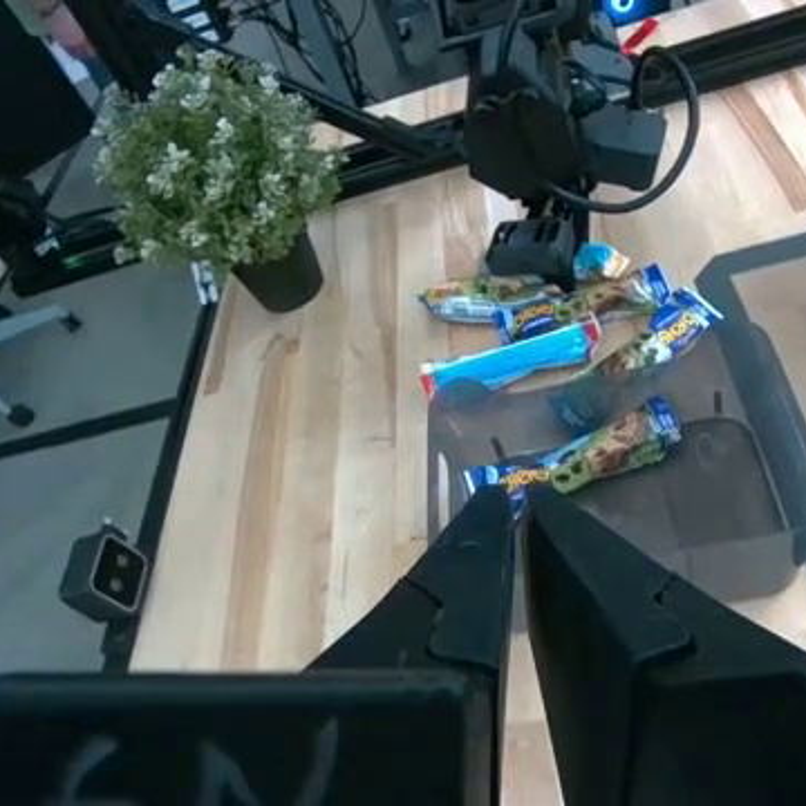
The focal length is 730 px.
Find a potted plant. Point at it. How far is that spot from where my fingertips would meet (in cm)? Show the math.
Where the fingertips would meet: at (529, 520), depth ~ 10.9 cm
Potted plant: at (218, 171), depth ~ 51.9 cm
Forward = object depth - fingertip depth = 51.9 - 10.9 = 41.0 cm
Right of the fingertips ~ -18.2 cm
Down from the fingertips ~ -17.9 cm
Distance = sqrt(forward**2 + right**2 + down**2) = sqrt(41.0**2 + (-18.2)**2 + (-17.9)**2) = 48.3 cm
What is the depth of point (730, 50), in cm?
70.6
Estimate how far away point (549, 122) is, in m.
0.420
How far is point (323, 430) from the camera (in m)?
0.561
